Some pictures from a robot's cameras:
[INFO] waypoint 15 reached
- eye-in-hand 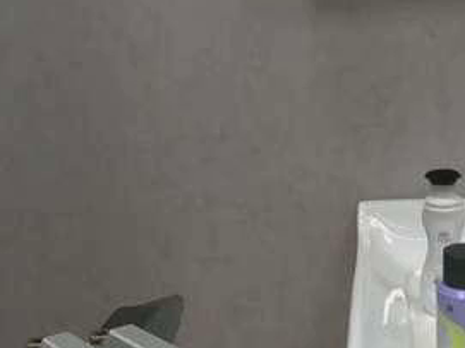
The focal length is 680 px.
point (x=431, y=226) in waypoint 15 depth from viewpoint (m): 0.642
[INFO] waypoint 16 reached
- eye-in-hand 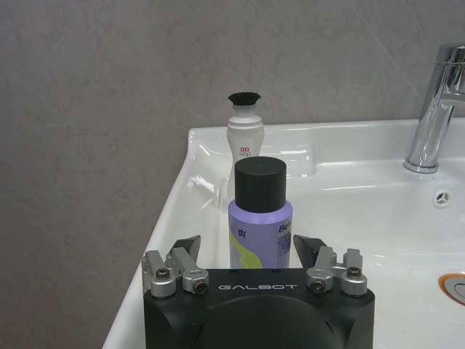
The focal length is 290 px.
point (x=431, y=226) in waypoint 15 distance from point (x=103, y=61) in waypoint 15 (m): 0.480
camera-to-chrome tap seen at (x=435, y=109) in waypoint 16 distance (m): 0.429
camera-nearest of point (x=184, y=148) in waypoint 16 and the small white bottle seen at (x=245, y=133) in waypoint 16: small white bottle seen at (x=245, y=133) in waypoint 16
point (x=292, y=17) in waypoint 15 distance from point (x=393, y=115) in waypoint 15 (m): 0.175
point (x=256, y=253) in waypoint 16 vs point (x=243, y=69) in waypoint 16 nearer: point (x=256, y=253) in waypoint 16
